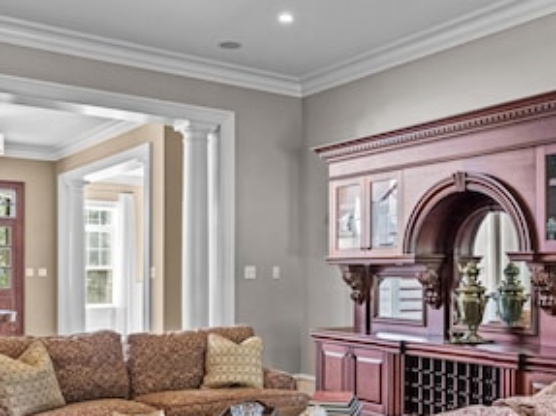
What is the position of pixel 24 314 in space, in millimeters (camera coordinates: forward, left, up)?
(9715, 3494, -1479)

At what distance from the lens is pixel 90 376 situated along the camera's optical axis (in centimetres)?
404

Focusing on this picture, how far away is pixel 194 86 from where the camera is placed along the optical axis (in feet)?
20.2

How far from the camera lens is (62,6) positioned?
497 centimetres

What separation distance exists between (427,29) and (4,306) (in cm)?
693

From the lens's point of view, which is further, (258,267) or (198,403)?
(258,267)

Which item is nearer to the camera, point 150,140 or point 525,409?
point 525,409

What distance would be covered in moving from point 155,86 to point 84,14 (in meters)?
0.98

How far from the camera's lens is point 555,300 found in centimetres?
412

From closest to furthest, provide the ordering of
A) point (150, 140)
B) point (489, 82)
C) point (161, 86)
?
point (489, 82)
point (161, 86)
point (150, 140)

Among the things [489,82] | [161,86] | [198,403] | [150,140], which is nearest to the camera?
[198,403]

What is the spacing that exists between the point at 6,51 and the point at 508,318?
13.0 ft

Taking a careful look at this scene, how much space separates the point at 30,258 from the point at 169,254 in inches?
142

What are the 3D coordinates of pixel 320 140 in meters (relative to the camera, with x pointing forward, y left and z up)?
(6.53, -0.39, 0.59)

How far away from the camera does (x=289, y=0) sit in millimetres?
4843

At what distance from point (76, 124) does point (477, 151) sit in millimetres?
5316

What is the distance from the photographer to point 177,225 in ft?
23.6

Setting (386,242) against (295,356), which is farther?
(295,356)

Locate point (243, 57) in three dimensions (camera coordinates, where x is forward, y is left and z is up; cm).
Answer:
(604, 29, 122)

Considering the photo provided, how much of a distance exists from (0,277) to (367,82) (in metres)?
6.06

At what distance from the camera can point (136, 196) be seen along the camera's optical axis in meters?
11.0

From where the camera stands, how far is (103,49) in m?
5.68

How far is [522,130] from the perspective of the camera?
13.9ft
